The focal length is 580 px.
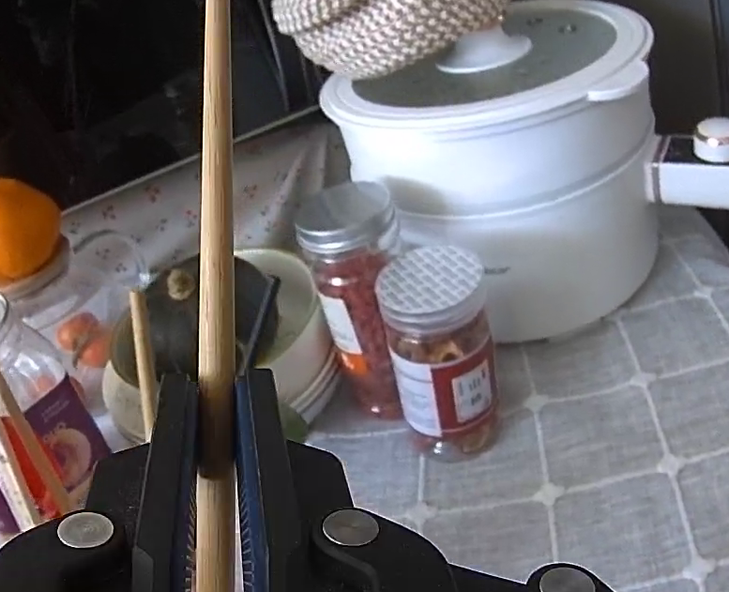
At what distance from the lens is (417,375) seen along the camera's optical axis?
1.238 feet

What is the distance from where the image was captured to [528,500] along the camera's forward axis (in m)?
0.38

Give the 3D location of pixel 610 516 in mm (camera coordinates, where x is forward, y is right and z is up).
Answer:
(351, 139, -123)

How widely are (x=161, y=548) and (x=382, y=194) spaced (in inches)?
12.96

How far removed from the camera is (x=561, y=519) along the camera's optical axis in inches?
14.13

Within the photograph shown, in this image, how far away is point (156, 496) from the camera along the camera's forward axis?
8.9 cm

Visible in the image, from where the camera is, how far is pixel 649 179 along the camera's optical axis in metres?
0.43

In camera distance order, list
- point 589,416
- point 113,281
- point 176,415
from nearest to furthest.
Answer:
1. point 176,415
2. point 589,416
3. point 113,281

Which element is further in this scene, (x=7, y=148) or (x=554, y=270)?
(x=7, y=148)

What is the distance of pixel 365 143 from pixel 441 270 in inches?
4.16

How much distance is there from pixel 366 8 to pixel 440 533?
31.6cm

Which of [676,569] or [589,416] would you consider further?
[589,416]

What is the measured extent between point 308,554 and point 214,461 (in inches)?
1.72

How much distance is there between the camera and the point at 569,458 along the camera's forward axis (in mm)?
391

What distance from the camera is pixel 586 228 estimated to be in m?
0.42

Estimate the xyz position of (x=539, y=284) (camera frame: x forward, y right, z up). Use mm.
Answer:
(435, 113, 5)

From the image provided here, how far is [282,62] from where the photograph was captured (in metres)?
0.60

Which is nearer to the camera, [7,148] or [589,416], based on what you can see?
[589,416]

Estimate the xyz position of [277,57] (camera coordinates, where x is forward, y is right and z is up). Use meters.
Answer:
(0.597, -0.076, 0.217)

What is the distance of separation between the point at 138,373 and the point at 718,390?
1.182ft

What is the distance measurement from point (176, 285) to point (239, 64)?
0.25 m

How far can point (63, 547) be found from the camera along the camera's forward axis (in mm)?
76

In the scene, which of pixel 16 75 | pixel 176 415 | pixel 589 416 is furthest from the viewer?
pixel 16 75
